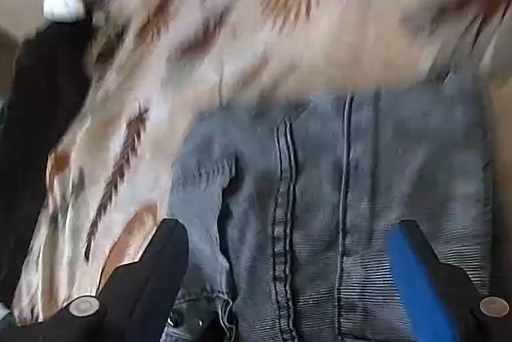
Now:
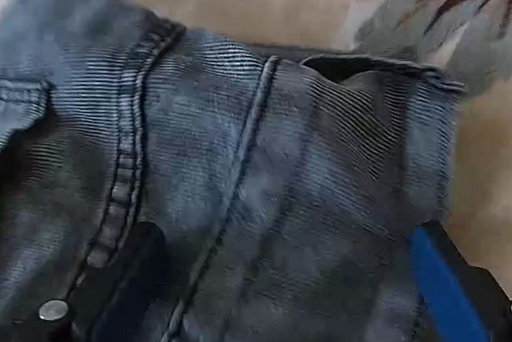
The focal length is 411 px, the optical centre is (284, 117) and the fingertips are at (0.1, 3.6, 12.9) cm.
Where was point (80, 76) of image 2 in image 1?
[255, 148]
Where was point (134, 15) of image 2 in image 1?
[281, 105]
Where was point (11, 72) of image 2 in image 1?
[207, 162]
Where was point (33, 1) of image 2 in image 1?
[209, 117]
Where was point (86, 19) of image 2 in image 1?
[250, 115]
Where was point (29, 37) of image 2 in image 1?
[216, 136]
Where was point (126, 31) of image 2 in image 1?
[276, 115]
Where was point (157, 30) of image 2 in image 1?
[297, 109]
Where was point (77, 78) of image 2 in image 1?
[253, 149]
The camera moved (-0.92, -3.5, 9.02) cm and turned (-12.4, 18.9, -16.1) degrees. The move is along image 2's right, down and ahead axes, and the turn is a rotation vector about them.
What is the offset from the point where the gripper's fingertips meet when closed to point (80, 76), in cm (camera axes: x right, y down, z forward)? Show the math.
Match in image 1: (255, 148)
Lens distortion: too large to triangulate
Depth ≈ 13.7 cm
Right of the camera ≈ -7.5 cm
Down from the camera ≈ -1.5 cm
From the fingertips = (right, down, depth) - fingertips = (-7.5, -1.5, 13.7) - (0.1, 3.6, 12.9) = (-7.6, -5.1, 0.8) cm
Between the fingers? no
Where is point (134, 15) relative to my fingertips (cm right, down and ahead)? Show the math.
Match in image 1: (281, 105)
Lens distortion: too large to triangulate
Depth ≈ 14.8 cm
Right of the camera ≈ -5.8 cm
Down from the camera ≈ -3.9 cm
From the fingertips = (right, down, depth) - fingertips = (-5.8, -3.9, 14.8) - (0.1, 3.6, 12.9) = (-5.9, -7.5, 1.9) cm
Between the fingers? no
